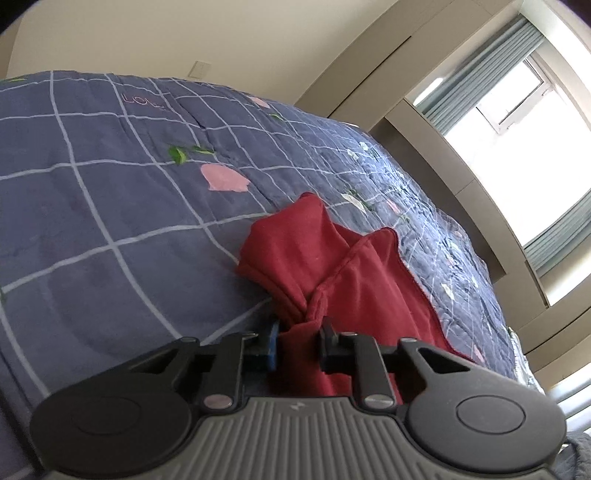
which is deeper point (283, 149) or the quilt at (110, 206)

point (283, 149)

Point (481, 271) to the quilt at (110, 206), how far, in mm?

1267 mm

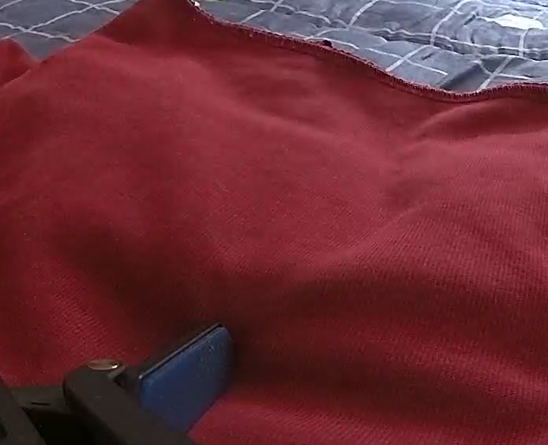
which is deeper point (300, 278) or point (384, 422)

point (300, 278)

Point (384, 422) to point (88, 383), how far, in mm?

72 mm

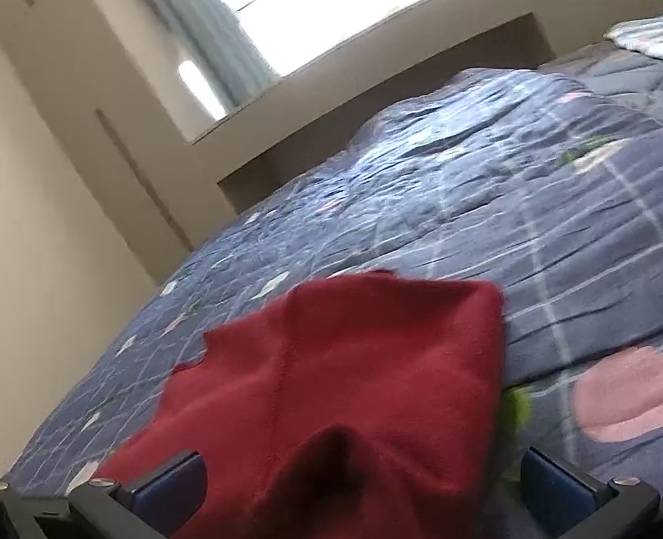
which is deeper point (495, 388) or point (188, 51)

point (188, 51)

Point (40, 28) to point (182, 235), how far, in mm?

1230 mm

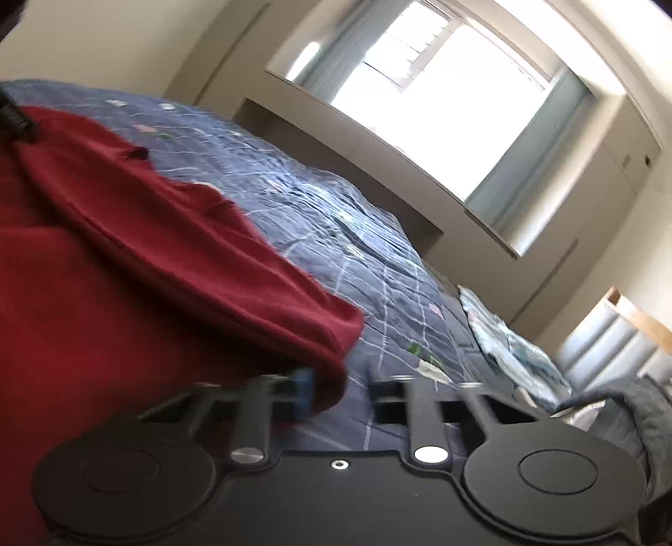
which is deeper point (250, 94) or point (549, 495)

point (250, 94)

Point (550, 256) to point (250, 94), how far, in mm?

2008 mm

